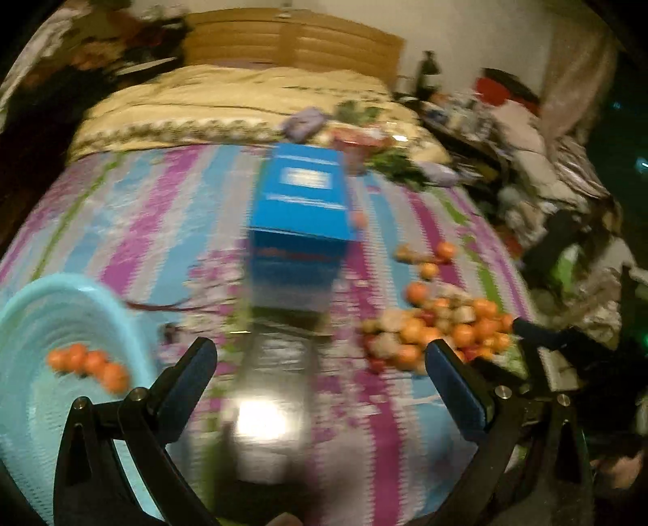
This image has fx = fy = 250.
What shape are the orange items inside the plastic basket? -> They are roundish, like small balls.
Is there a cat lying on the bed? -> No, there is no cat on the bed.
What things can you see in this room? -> I can see a bed with a wooden headboard, a striped cover, a yellow blanket, a box, a plastic basket, a shiny dark packet, a pile of round produce, a bottle and some clutter.
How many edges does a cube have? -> A cube has twelve edges.
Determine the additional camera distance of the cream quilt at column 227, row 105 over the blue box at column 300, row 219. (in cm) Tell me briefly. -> Something like 48.6 cm.
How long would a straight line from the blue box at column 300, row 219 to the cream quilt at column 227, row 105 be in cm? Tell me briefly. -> ~77.9 cm
